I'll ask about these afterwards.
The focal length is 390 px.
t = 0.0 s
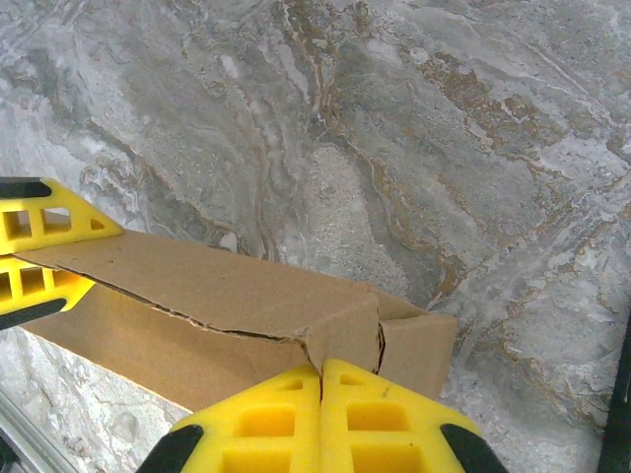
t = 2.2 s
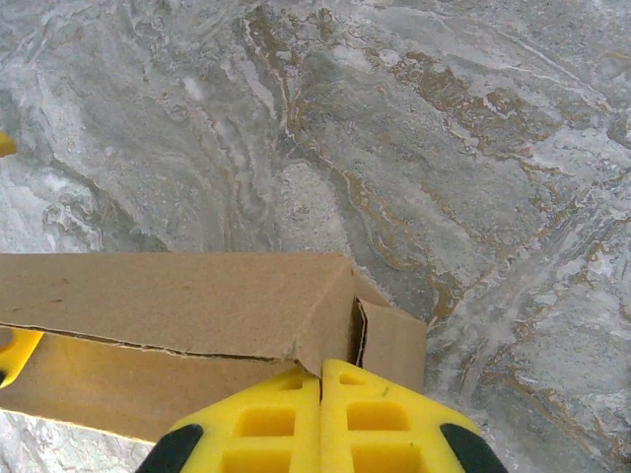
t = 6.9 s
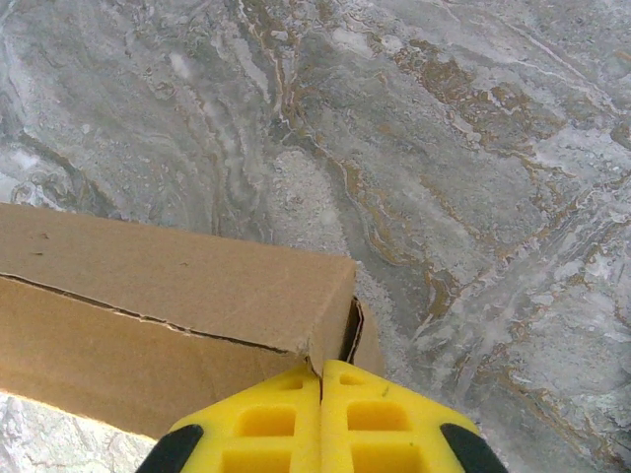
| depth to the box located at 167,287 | 94 millimeters |
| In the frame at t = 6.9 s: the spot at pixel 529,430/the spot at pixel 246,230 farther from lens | the spot at pixel 246,230 |
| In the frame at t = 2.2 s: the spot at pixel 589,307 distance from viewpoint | 223 millimeters |
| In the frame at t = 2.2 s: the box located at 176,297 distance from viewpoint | 112 millimeters |
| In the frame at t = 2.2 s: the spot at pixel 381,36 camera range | 299 millimeters |
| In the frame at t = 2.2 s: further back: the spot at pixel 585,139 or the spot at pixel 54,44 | the spot at pixel 54,44 |
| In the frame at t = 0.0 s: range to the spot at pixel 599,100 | 270 millimeters |
